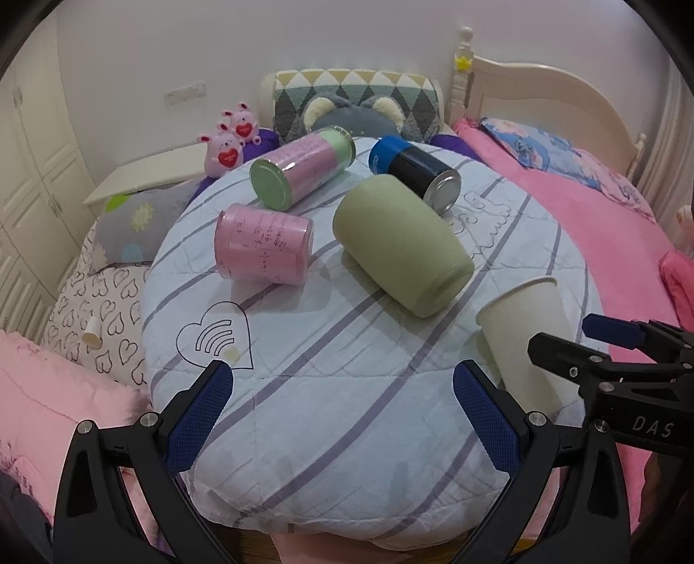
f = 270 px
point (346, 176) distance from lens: 344 millimetres
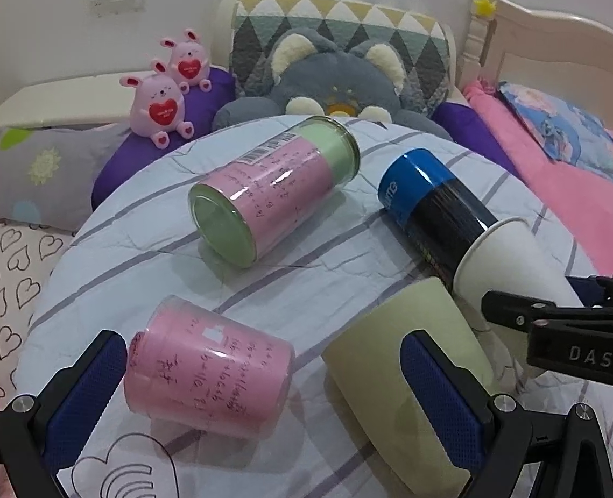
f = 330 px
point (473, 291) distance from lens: 193 millimetres
